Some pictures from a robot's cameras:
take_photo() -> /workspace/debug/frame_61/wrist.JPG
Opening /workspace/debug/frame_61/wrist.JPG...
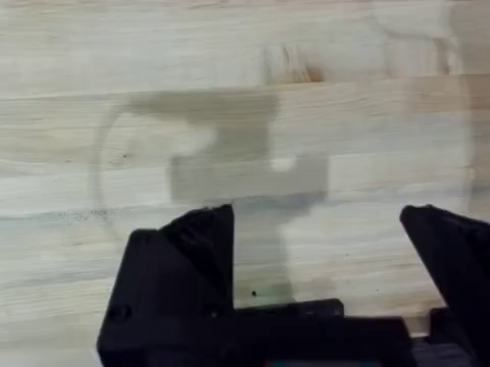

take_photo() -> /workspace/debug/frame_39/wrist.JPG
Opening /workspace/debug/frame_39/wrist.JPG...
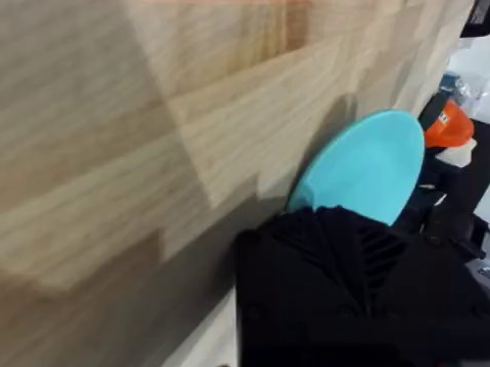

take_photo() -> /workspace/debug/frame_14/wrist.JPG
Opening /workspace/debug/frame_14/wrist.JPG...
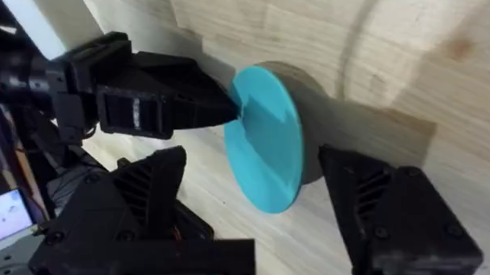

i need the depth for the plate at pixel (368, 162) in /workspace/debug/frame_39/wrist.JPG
Somewhere near 209 mm.
